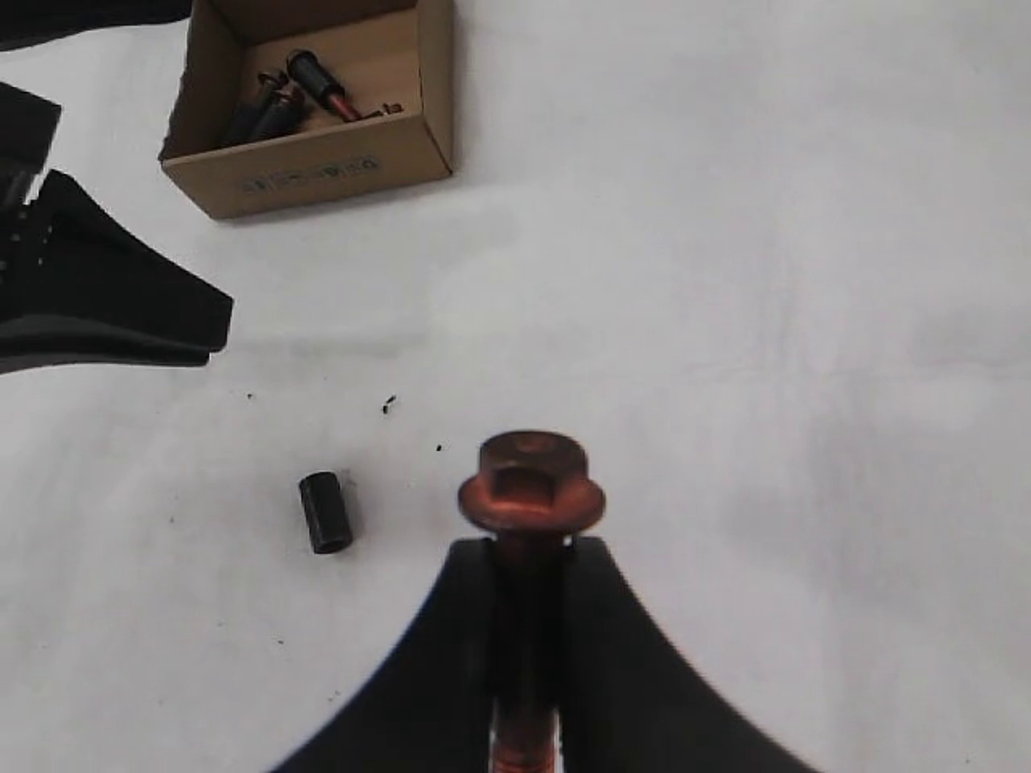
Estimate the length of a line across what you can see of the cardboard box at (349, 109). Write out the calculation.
Physical span ≈ 15.1 cm
Edges: (174, 109), (451, 109)
Span in the image = 451 - 174 = 277 px
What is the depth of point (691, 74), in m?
0.430
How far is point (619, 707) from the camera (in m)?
0.073
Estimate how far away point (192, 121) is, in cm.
44.4
